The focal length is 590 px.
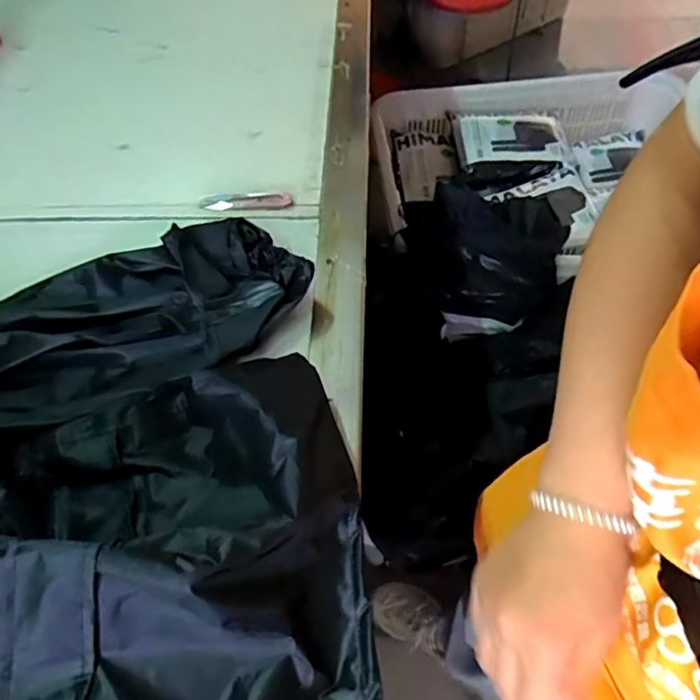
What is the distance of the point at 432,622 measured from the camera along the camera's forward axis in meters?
1.06

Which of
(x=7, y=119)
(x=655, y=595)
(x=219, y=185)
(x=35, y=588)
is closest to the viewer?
(x=655, y=595)

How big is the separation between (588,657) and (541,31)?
247.8 cm

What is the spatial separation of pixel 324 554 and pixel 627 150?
154.2 cm

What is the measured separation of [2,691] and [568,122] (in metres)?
1.64

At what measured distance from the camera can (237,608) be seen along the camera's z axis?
1.245 feet

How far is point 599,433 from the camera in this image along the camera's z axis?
0.32m

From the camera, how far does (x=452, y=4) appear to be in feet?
5.96

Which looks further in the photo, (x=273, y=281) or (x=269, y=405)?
(x=273, y=281)

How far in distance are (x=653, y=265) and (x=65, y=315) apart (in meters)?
0.49

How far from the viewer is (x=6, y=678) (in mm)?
376

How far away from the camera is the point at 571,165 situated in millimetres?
1376

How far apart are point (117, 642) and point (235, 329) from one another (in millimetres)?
259

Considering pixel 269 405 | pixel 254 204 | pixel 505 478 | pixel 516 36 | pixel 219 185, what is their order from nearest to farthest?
pixel 269 405 < pixel 254 204 < pixel 505 478 < pixel 219 185 < pixel 516 36

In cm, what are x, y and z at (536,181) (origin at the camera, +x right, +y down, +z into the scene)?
(43.2, -39.0, 136.3)

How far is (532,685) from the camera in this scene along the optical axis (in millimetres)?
289

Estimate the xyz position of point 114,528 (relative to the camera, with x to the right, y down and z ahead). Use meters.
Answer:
(-0.176, 0.133, 0.439)

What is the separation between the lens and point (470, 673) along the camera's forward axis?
91.7cm

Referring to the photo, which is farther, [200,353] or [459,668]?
[459,668]

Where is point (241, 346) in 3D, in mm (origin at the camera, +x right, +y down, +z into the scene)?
(-96, -3, 521)

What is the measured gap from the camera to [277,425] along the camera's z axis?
445mm

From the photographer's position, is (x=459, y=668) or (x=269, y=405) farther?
(x=459, y=668)

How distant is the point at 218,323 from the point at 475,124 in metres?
1.16
